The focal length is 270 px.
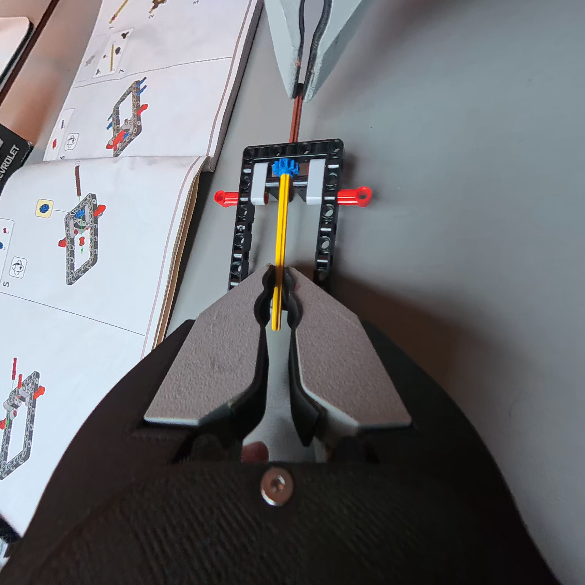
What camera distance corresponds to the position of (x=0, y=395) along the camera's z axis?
0.195 m

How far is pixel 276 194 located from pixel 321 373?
113 mm

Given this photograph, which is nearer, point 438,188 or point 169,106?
point 438,188

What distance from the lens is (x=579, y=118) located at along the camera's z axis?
136 millimetres

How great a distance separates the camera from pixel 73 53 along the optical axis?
0.949ft

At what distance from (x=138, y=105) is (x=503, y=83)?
254 millimetres

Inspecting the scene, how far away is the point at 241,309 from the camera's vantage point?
99 mm

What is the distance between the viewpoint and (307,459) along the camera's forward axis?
0.434 feet

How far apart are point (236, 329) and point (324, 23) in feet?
0.456

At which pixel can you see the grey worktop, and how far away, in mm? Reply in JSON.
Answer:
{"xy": [466, 215], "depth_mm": 140}

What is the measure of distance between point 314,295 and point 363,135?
115mm

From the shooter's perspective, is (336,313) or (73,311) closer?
(336,313)

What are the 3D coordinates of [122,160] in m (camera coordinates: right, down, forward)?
(-0.132, -0.102, 0.207)

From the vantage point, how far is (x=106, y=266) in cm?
19.2

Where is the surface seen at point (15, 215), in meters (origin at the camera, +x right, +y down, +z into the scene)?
(-0.233, -0.064, 0.220)

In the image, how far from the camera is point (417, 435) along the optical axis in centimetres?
6.3

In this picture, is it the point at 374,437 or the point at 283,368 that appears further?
the point at 283,368

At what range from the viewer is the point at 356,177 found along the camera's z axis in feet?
0.527
